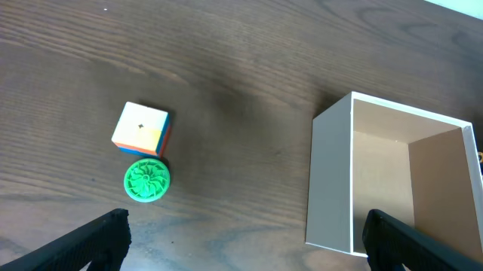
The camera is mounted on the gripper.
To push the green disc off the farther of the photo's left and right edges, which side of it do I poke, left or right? Left
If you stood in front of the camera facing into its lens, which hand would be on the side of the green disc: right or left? Right
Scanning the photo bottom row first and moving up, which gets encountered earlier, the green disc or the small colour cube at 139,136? The green disc
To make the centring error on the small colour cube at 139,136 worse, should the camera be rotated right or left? Right
